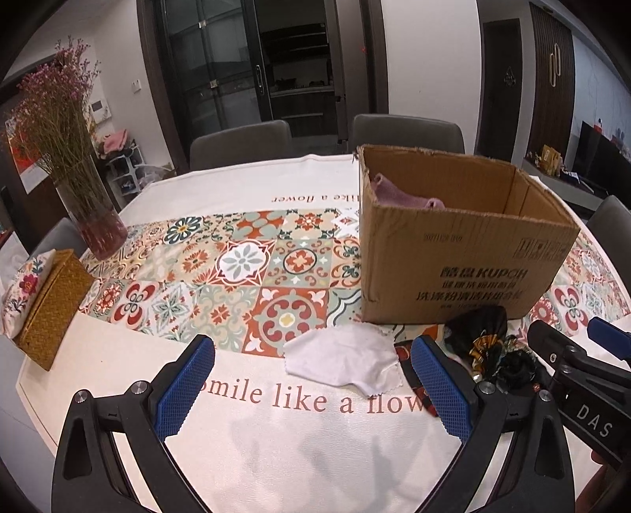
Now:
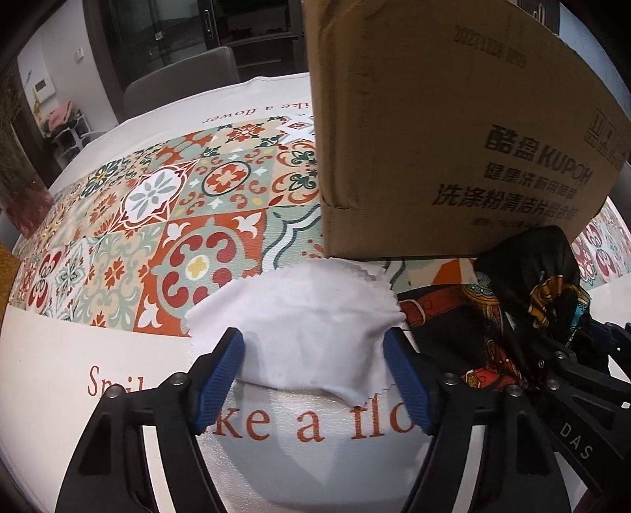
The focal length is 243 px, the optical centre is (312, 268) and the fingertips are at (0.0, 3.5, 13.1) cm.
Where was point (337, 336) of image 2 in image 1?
[363, 362]
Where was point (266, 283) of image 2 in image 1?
[328, 332]
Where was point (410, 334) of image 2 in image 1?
[400, 363]
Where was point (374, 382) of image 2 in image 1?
[379, 387]
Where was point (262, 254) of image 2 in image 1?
[326, 316]
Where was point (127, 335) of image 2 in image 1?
[237, 354]
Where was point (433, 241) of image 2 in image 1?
[420, 316]
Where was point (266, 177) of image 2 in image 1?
[327, 266]
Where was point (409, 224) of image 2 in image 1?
[405, 309]
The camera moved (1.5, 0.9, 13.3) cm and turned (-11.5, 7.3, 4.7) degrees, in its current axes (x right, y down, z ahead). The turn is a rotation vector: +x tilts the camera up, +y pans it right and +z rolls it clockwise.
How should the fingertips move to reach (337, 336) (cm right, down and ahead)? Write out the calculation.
Match in image 1: (363, 362)
Lens distortion: too large to triangulate
Depth ≈ 12.6 cm
Right of the camera = (x - centre x) * depth / focal length = (337 - 312) * 12.6 / 243 = 1.3 cm
Down from the camera = (y - centre y) * depth / focal length = (336 - 268) * 12.6 / 243 = 3.5 cm
From the fingertips = (right, down, depth) - fingertips = (1.3, 3.5, 12.6) - (0.0, 3.5, 13.1) = (1.3, 0.0, -0.5) cm
If I closed now, would that point be between the fingertips? yes
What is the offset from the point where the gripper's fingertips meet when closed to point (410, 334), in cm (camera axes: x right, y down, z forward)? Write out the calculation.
Match in image 1: (400, 363)
Lens distortion: too large to triangulate
Depth ≈ 12.3 cm
Right of the camera ≈ 5.4 cm
Down from the camera ≈ 3.6 cm
From the fingertips = (right, down, depth) - fingertips = (5.4, 3.6, 12.3) - (0.0, 3.5, 13.1) = (5.4, 0.1, -0.8) cm
If I closed now, would that point be between the fingertips? no
